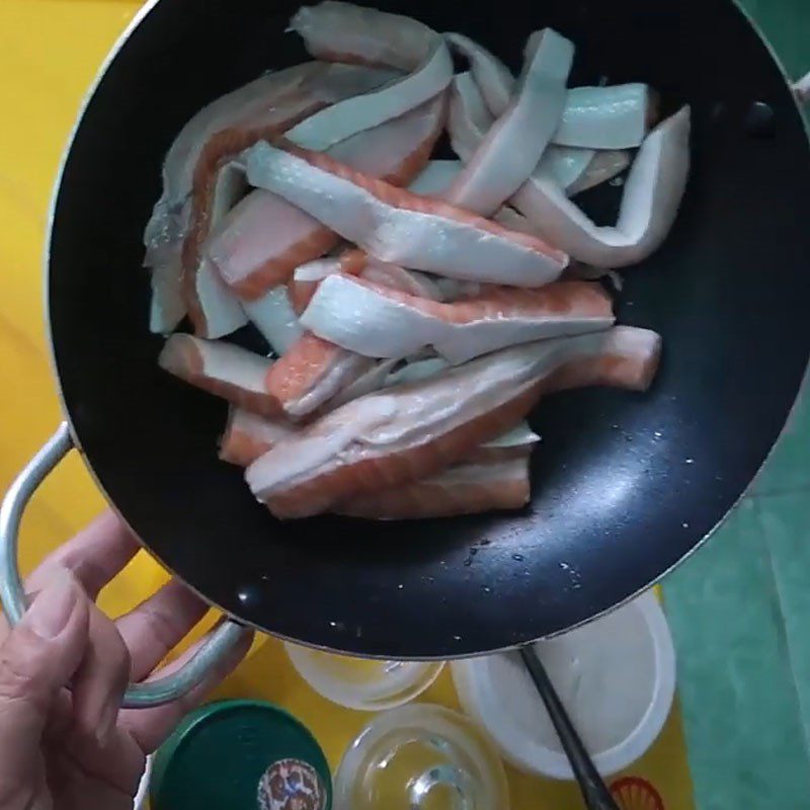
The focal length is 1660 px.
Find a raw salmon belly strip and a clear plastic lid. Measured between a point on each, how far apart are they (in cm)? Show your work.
Raw salmon belly strip: at (427, 421), depth ≈ 73.6 cm
Clear plastic lid: at (361, 678), depth ≈ 81.7 cm
Difference across the image ≈ 13.1 cm
Depth difference = 81.7 - 73.6 = 8.1 cm
Distance = sqrt(difference across the image^2 + depth difference^2) = sqrt(13.1^2 + 8.1^2) = 15.4 cm
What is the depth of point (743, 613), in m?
0.961
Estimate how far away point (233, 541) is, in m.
0.733
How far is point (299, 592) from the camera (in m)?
0.731
